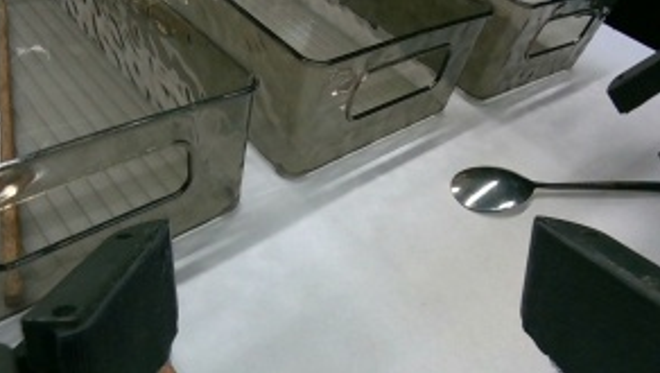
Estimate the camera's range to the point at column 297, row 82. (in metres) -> 0.235 metres
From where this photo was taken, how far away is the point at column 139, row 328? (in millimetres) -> 77 millimetres
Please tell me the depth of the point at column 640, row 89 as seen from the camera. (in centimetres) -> 31.7 centimetres
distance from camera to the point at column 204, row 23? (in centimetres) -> 27.8 centimetres
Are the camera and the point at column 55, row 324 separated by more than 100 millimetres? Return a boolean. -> false
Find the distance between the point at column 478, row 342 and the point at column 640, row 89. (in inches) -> 8.0 inches
